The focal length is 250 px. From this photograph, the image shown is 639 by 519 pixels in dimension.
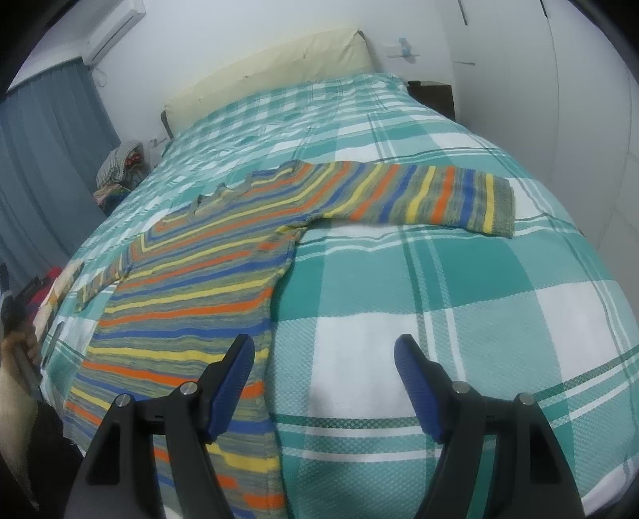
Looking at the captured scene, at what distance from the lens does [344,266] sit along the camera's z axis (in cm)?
21.5

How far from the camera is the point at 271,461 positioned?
0.120m

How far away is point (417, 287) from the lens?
0.585ft

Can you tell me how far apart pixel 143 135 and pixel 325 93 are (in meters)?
1.867

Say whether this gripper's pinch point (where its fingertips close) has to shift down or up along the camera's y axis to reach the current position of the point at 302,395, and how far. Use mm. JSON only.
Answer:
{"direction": "down", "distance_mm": 43}

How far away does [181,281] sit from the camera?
0.282 metres

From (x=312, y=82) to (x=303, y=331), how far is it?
1.628 meters

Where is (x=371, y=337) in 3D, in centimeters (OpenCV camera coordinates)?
(3.3, 4.3, 16.3)

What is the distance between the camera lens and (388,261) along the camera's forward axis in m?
0.203

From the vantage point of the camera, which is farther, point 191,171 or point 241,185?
point 191,171

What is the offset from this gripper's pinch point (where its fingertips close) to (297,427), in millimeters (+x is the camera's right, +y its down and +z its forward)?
(-17, 62, 6)

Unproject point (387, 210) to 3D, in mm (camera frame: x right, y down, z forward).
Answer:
(69, -69, 253)

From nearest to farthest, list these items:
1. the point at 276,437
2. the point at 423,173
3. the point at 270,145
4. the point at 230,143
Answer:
the point at 276,437 < the point at 423,173 < the point at 270,145 < the point at 230,143

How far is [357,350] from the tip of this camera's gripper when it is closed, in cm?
4.1

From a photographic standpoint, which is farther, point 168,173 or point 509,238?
point 168,173

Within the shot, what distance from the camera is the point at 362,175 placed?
0.322 metres

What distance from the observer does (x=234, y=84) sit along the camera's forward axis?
48.84 inches

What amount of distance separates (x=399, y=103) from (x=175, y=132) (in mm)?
1821

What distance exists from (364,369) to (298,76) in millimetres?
1721

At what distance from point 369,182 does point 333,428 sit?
28.2cm

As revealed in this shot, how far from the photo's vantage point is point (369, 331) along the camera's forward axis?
167mm

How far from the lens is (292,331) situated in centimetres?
18.4

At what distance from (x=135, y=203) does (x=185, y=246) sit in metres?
0.996

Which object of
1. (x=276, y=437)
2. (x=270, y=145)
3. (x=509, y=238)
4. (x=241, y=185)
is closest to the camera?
(x=276, y=437)

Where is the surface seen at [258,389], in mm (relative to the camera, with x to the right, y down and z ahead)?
(-45, 79, 153)

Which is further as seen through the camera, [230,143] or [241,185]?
[230,143]

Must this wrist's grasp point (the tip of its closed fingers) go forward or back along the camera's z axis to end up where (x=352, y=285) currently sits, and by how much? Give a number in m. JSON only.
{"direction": "forward", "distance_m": 0.068}
